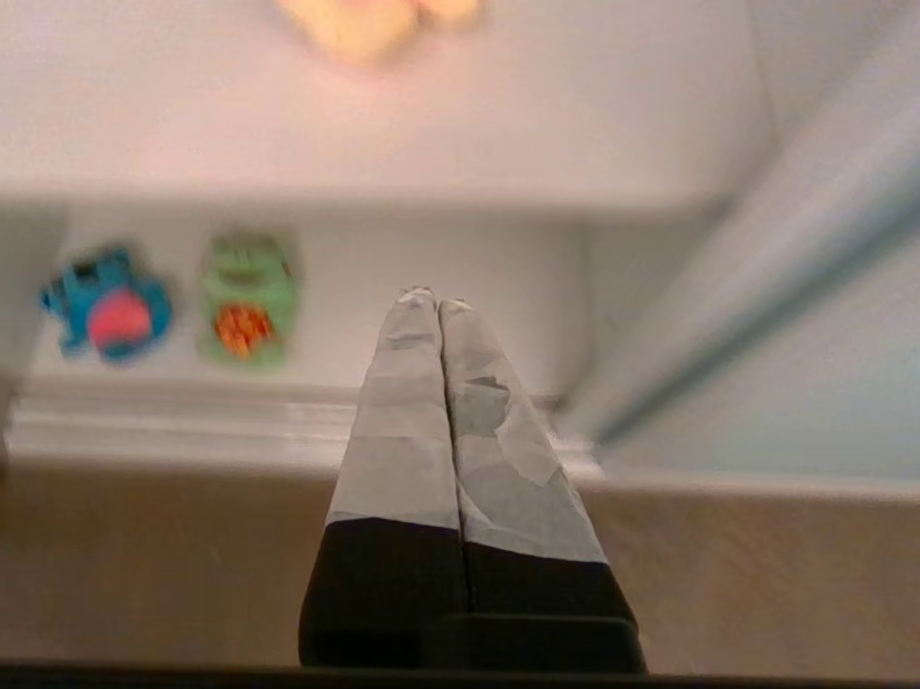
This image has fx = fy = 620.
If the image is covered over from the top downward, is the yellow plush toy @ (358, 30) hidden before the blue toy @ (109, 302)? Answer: yes
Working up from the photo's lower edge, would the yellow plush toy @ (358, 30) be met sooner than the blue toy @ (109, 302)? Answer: no
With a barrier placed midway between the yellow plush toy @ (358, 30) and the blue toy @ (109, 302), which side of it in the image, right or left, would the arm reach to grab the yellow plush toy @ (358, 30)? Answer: right
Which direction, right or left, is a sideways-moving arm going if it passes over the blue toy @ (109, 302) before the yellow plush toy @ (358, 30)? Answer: right
